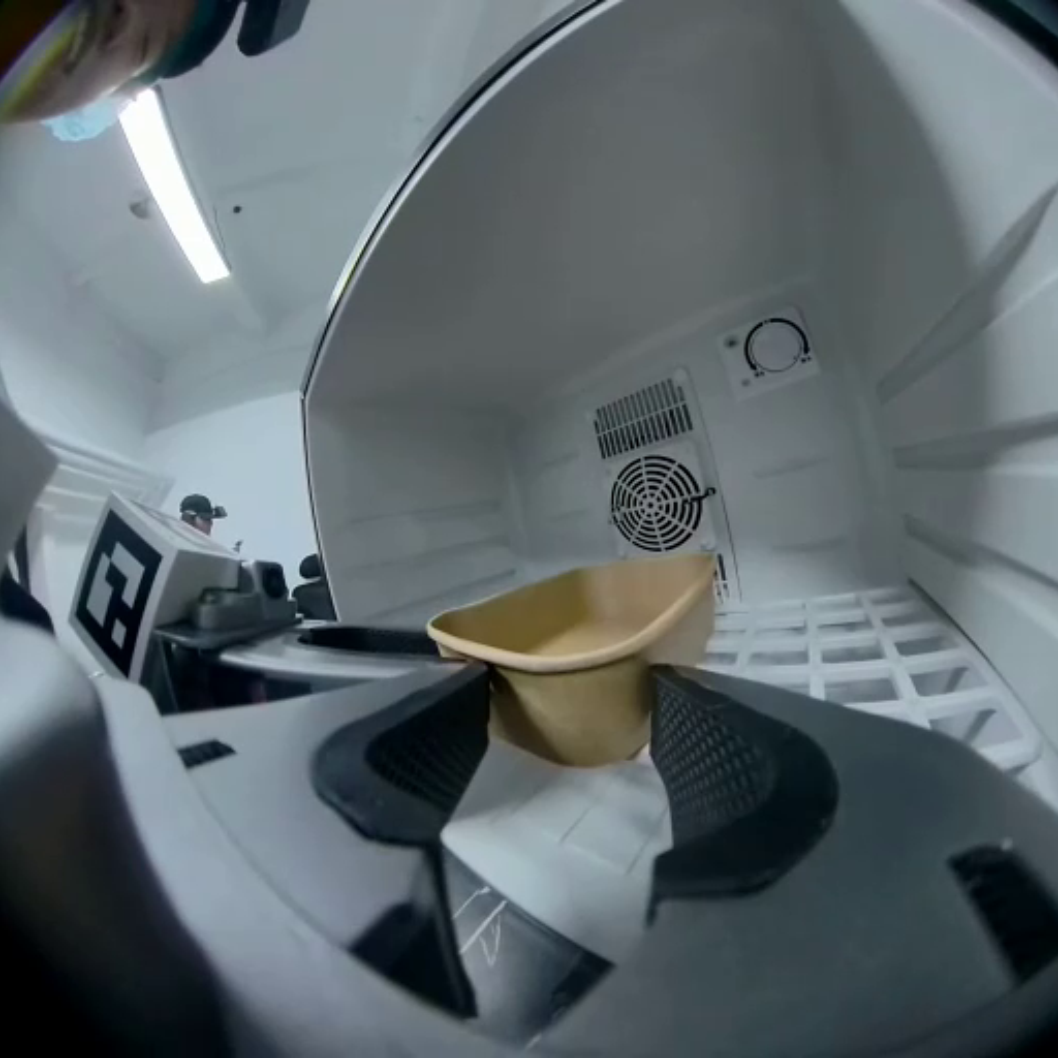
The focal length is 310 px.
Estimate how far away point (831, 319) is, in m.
0.157
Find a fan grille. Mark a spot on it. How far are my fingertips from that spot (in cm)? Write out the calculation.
Where the fingertips would meet: pixel (557, 664), depth ~ 10.7 cm
Fan grille: pixel (654, 494), depth ~ 25.5 cm
Forward = object depth - fingertip depth = 25.5 - 10.7 = 14.8 cm
Right of the fingertips ~ 7.1 cm
Down from the fingertips ~ -7.3 cm
Total distance = sqrt(forward**2 + right**2 + down**2) = sqrt(14.8**2 + 7.1**2 + (-7.3)**2) = 18.0 cm
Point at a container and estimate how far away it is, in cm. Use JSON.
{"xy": [554, 662], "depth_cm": 8.3}
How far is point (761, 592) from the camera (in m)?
0.220
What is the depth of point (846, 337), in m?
0.152
